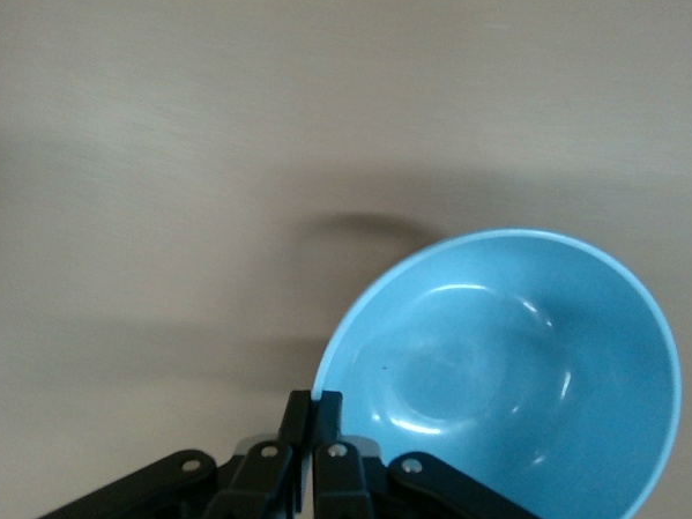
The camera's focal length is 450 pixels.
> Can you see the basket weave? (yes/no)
No
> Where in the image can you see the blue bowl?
x=512, y=366
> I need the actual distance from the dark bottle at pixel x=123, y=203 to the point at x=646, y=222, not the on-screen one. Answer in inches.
I can't answer that: there isn't a dark bottle in the photo.
